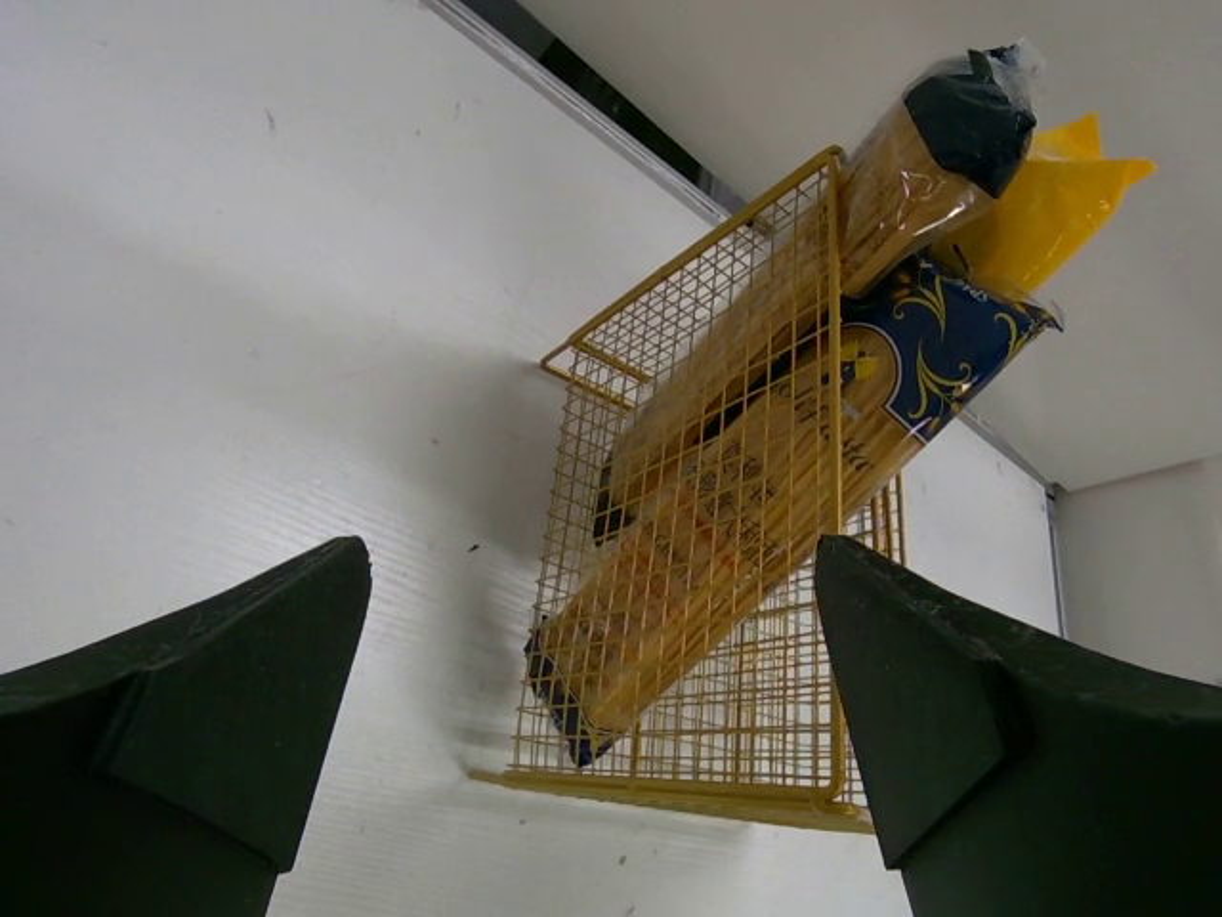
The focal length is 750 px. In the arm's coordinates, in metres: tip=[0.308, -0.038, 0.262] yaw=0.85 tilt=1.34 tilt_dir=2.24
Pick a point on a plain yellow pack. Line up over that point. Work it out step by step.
Plain yellow pack: pixel (1066, 190)
Going straight down, the gripper lands at: (269, 676)
Offset right in the image ≈ 0.202 m
Offset up in the image ≈ 0.172 m
Image right, in the arm's axes = (cos(yaw), sin(yaw)) = (cos(0.85), sin(0.85)) = (0.660, 0.751)
Image up, in the arm's axes = (-sin(yaw), cos(yaw)) = (-0.751, 0.660)
Move = offset right * image right + offset up * image up = 0.202 * (0.660, 0.751) + 0.172 * (-0.751, 0.660) = (0.004, 0.265) m
Target = tip + move = (0.308, -0.038) + (0.004, 0.265) = (0.312, 0.227) m
Distance to move = sqrt(0.004^2 + 0.265^2) = 0.265 m
Already lined up (within 0.02 m)? 0.265 >= 0.02, so no
